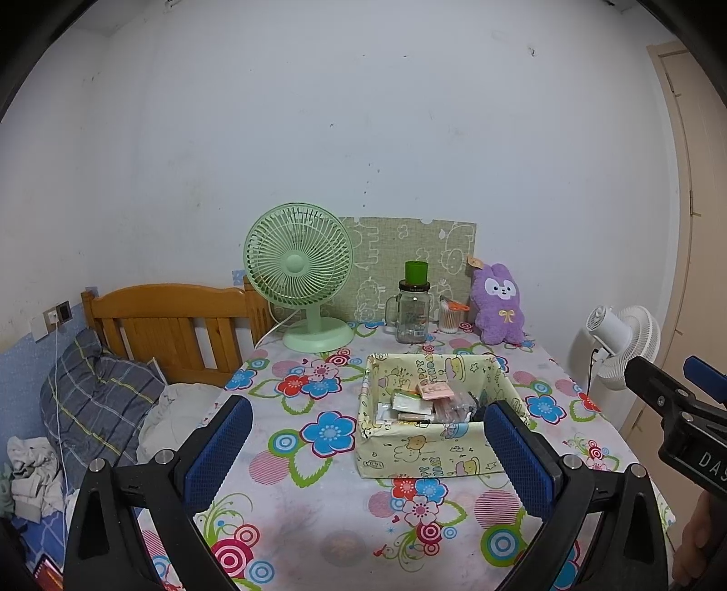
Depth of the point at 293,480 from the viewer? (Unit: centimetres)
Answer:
About 30.2 centimetres.
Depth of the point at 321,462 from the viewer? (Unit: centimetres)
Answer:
About 33.3 centimetres.
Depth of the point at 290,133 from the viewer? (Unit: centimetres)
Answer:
About 60.5 centimetres.
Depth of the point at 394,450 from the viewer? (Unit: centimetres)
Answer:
About 27.5 centimetres.
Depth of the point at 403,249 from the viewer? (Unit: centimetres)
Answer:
About 72.4 centimetres.
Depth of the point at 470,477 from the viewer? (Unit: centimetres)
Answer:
About 29.7 centimetres.
